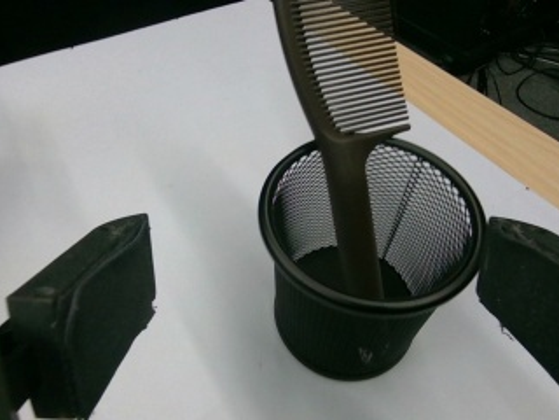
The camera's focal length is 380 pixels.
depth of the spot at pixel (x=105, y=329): 7.1 centimetres.
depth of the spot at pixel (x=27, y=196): 28.9 centimetres.
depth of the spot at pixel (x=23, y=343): 6.0 centimetres.
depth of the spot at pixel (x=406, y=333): 16.6 centimetres.
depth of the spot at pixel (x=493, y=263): 9.0 centimetres.
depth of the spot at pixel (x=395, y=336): 16.2 centimetres.
